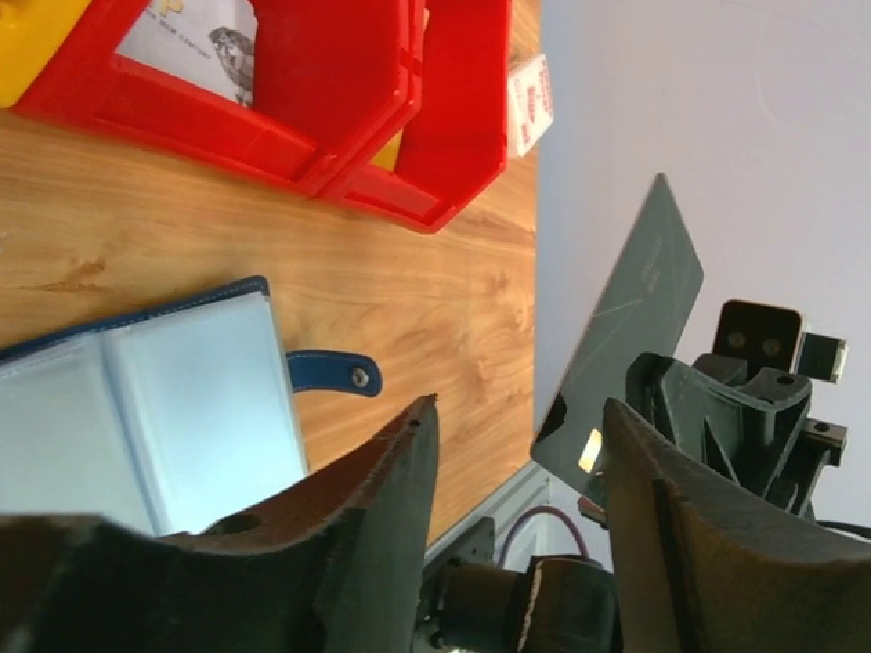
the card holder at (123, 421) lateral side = left
